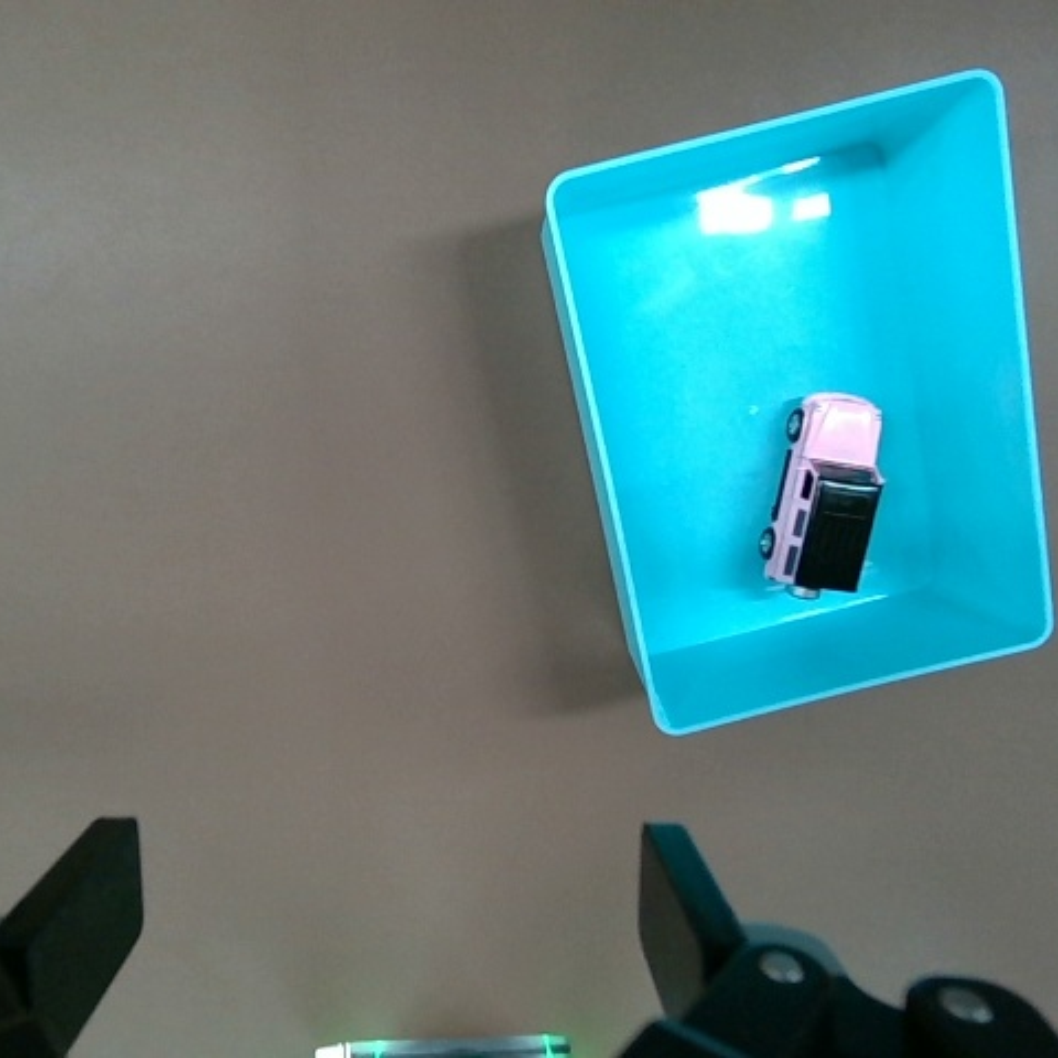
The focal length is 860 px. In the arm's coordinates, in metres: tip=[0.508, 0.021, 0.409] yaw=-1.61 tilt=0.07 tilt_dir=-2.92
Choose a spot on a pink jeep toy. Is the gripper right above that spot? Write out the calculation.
Pink jeep toy: pixel (814, 541)
Going straight down, the gripper lands at: (421, 511)
Offset right in the image ≈ 0.246 m
Offset up in the image ≈ -0.016 m
Image right, in the arm's axes = (cos(yaw), sin(yaw)) = (cos(-1.61), sin(-1.61)) = (-0.039, -0.999)
Image up, in the arm's axes = (-sin(yaw), cos(yaw)) = (0.999, -0.039)
Move = offset right × image right + offset up × image up = 0.246 × (-0.039, -0.999) + (-0.016) × (0.999, -0.039) = (-0.026, -0.245) m
Target = tip + move = (0.508, 0.021) + (-0.026, -0.245) = (0.482, -0.224) m
Length of the move = √((-0.026)² + (-0.245)²) = 0.246 m
Lined up (within 0.02 m)? 0.246 ≥ 0.02, so no
